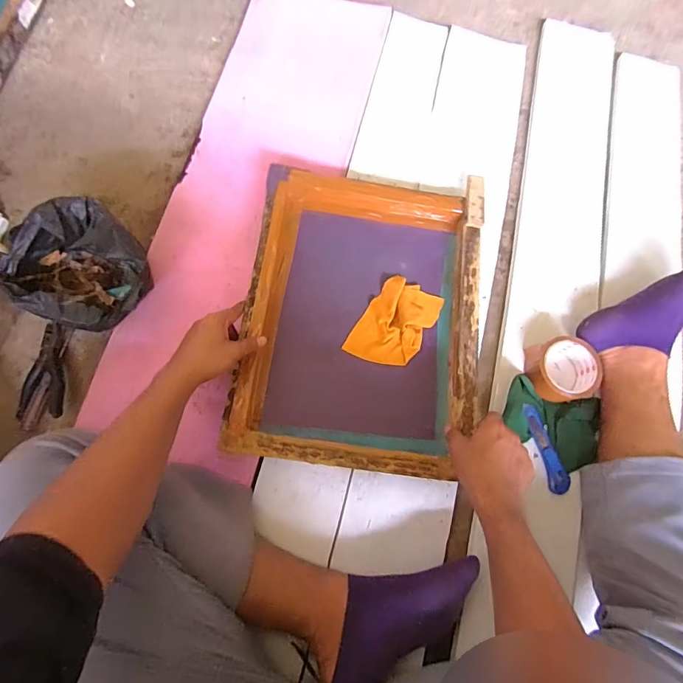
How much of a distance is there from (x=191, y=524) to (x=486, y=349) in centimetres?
50.9

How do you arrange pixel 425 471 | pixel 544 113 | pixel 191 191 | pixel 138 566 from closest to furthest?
1. pixel 138 566
2. pixel 425 471
3. pixel 191 191
4. pixel 544 113

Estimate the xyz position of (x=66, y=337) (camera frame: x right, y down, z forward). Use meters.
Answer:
(-0.417, -0.006, 0.633)

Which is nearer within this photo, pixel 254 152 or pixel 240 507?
pixel 240 507

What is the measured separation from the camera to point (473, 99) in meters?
0.786

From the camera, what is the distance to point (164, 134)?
0.741m

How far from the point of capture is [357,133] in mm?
749

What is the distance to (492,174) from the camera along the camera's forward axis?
754 millimetres

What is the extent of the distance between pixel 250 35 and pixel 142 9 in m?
0.215

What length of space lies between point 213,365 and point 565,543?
559 mm

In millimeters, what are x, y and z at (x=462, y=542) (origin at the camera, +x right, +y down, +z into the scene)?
(175, 290, 602)

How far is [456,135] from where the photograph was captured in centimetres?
77.0

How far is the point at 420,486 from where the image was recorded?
0.617 m

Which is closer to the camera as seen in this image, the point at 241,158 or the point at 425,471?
the point at 425,471

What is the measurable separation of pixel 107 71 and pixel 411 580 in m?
0.991

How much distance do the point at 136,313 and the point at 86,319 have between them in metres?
0.101

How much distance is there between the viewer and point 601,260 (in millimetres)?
709

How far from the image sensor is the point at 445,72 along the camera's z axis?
0.785 m

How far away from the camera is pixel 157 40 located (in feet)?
2.556

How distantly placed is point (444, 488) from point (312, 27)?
85.1 cm

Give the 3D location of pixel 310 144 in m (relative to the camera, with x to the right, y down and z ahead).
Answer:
(-0.054, -0.351, 0.742)

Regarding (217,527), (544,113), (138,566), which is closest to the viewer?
(138,566)

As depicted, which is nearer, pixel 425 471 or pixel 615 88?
pixel 425 471
